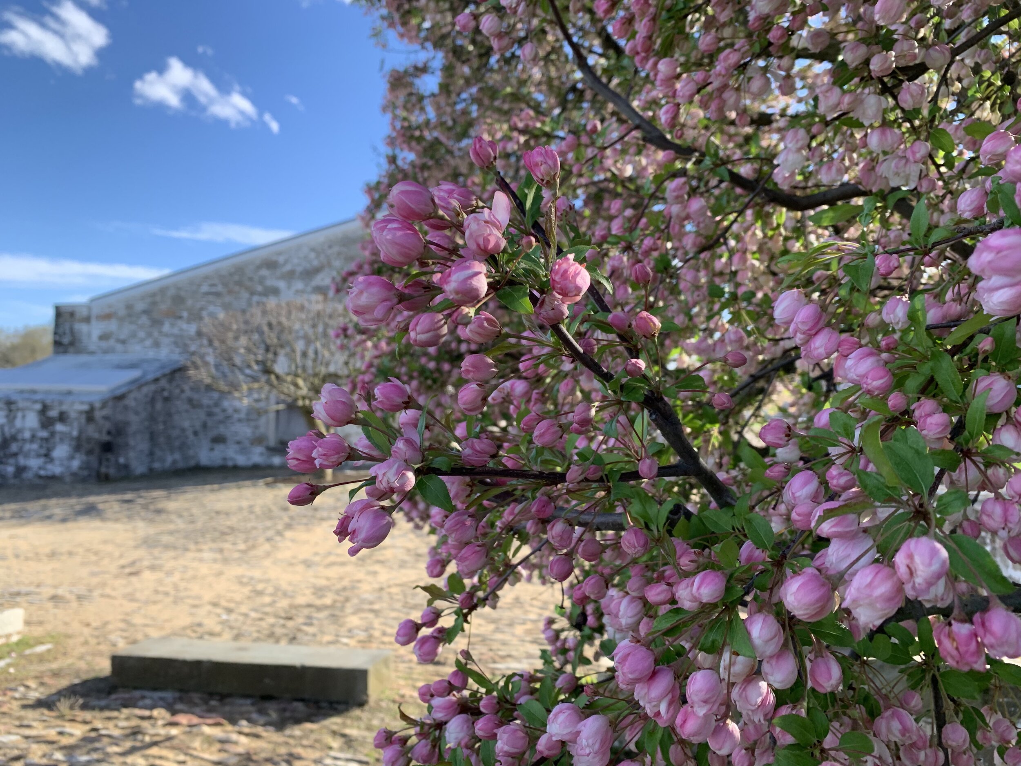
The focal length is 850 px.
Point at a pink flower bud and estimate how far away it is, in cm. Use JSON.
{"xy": [874, 595], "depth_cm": 43.8}
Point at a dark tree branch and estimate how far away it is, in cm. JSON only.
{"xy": [548, 475], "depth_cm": 61.3}
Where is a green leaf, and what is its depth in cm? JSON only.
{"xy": [910, 460], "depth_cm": 45.7}
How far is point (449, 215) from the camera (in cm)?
49.9
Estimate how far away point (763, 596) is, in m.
0.54
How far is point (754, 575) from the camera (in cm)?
54.7
